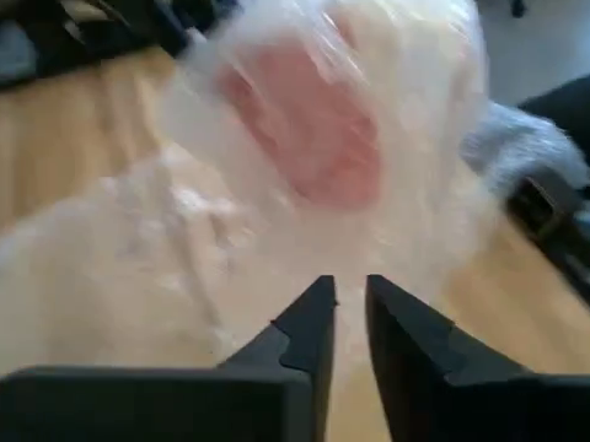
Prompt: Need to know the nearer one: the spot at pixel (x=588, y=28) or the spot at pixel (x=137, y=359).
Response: The spot at pixel (x=137, y=359).

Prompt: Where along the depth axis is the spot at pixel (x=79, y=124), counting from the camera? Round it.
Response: Roughly 19 inches.

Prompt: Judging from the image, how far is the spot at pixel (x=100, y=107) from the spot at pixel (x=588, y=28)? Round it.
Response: Roughly 65 inches.

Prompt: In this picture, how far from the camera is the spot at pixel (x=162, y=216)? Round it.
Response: Roughly 16 inches.

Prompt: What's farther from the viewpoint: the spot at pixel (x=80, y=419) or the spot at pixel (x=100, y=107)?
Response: The spot at pixel (x=100, y=107).

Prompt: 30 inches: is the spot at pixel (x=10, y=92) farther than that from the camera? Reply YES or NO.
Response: NO.

